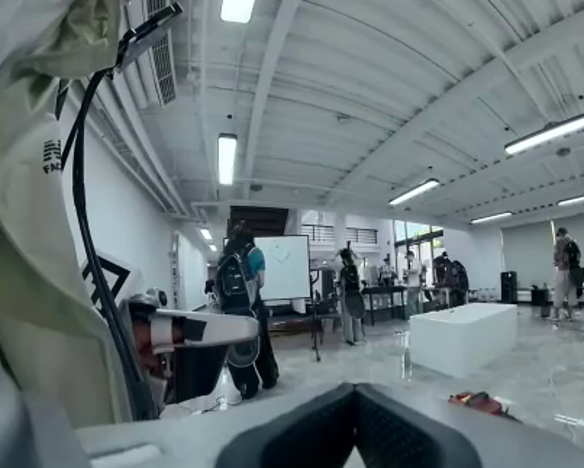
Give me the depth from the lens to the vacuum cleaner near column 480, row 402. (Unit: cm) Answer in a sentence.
The depth of the vacuum cleaner near column 480, row 402 is 51.6cm.

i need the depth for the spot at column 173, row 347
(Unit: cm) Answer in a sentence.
In this image, the depth of the spot at column 173, row 347 is roughly 19.4cm.

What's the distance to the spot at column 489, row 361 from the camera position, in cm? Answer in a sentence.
From the viewpoint of this photo, the spot at column 489, row 361 is 143.2cm away.

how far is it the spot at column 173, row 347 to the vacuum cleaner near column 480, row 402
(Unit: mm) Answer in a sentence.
The vacuum cleaner near column 480, row 402 lies at a distance from the spot at column 173, row 347 of about 1134mm.

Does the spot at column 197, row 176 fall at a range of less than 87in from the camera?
nope

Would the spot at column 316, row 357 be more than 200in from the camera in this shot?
nope

